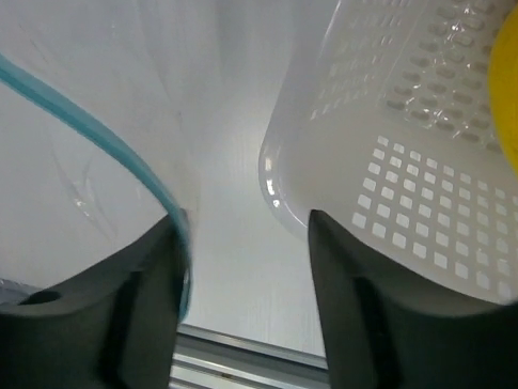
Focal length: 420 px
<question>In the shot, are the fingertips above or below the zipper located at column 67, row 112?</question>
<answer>Below.</answer>
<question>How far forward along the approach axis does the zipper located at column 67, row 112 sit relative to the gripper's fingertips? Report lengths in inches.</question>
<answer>6.9 in.</answer>
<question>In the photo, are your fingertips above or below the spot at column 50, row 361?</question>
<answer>Above.</answer>
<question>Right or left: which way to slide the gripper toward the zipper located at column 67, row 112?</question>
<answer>Left.</answer>
